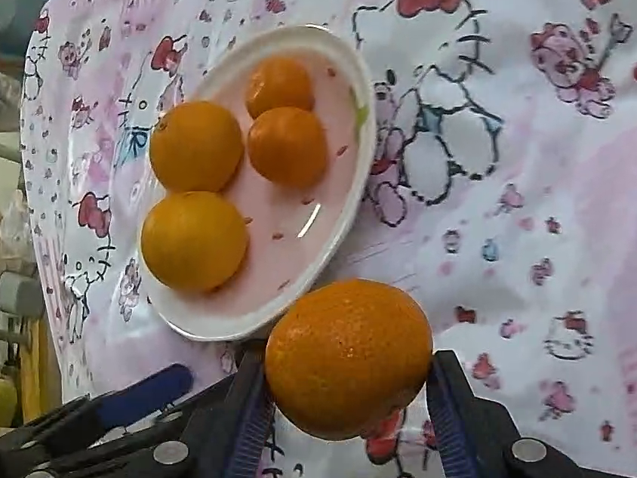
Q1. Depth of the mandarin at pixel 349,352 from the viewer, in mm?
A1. 106

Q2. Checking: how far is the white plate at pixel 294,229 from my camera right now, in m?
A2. 0.256

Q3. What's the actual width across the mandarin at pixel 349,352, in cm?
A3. 4.3

